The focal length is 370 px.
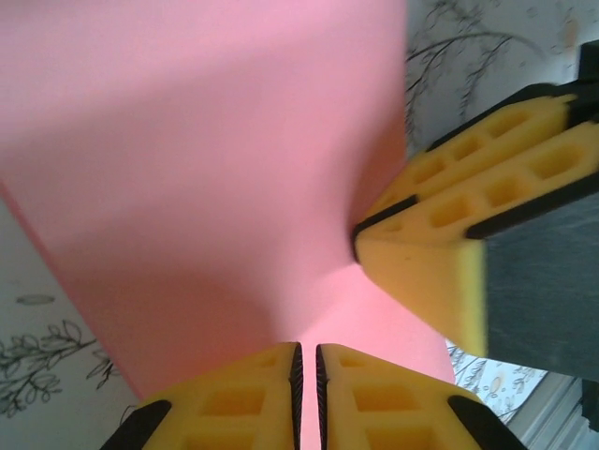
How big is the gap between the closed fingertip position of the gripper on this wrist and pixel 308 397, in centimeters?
3.2

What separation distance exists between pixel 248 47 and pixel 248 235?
0.147 feet

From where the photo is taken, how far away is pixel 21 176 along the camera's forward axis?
66 millimetres

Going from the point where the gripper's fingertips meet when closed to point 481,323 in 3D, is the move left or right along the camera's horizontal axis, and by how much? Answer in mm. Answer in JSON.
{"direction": "right", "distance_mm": 39}

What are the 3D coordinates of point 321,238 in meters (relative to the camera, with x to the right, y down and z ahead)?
(0.005, 0.004, 0.107)

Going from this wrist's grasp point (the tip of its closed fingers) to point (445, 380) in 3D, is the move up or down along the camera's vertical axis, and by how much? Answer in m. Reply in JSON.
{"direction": "down", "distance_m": 0.034}

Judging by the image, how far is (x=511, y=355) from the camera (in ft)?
0.28

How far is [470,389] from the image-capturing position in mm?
176

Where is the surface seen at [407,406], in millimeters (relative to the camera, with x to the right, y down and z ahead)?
(19, 32, 64)

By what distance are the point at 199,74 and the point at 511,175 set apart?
0.07 m

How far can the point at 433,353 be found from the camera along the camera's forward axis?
5.88 inches

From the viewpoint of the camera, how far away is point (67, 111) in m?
0.07

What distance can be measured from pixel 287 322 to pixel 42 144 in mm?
73

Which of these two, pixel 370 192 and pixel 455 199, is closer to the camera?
pixel 455 199

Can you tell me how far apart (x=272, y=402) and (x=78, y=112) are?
2.55 inches

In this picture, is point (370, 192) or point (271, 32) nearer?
point (271, 32)

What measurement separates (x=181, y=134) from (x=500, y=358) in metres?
0.09

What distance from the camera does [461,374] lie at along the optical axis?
169 mm

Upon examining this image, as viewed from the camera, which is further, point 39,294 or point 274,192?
point 274,192

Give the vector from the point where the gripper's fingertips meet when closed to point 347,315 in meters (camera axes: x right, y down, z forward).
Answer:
(0.013, -0.005, 0.025)

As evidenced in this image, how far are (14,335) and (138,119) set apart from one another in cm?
4.9

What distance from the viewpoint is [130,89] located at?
73 mm

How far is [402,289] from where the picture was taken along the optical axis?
96mm

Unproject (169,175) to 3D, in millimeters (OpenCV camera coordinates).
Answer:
(-29, -11, 80)

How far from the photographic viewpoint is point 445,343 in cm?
15.3
